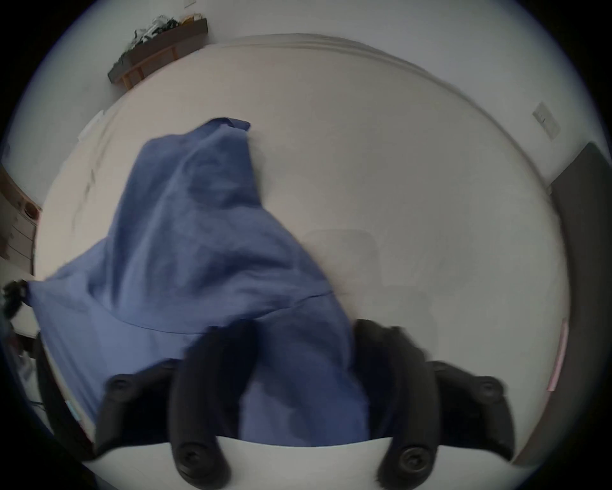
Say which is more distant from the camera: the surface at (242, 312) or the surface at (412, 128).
The surface at (412, 128).
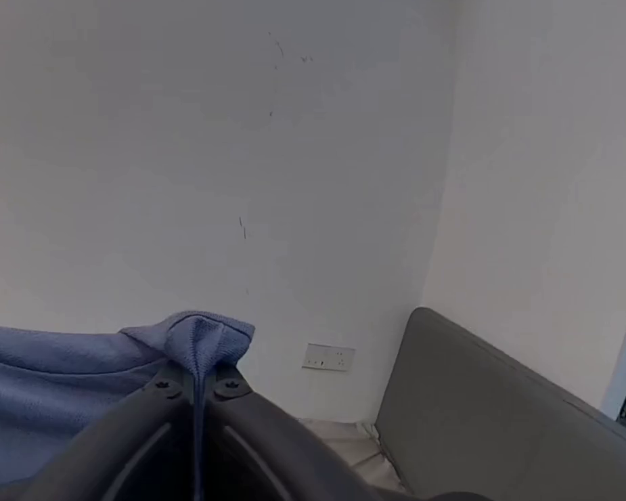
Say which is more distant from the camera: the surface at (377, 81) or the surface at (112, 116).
The surface at (377, 81).
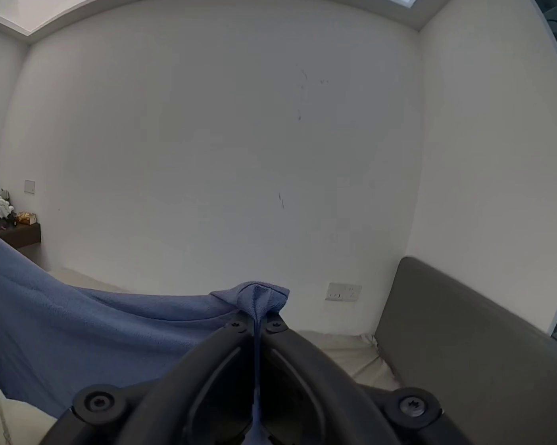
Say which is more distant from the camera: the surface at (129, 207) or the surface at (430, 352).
The surface at (129, 207).
